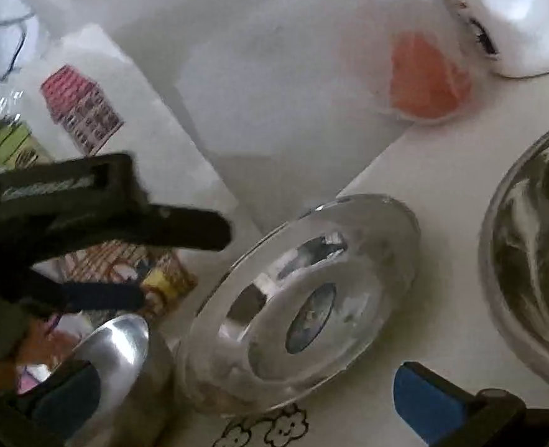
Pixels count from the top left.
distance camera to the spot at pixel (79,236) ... 17 cm
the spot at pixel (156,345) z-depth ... 25 cm
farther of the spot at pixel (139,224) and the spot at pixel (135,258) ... The spot at pixel (135,258)
